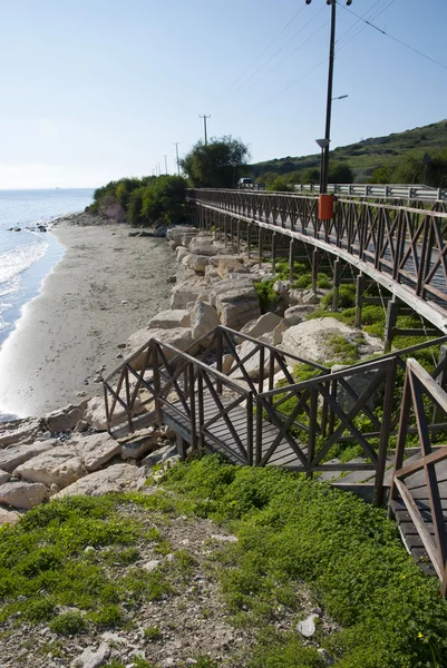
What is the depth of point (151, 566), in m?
4.613
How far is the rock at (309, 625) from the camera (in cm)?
375.2
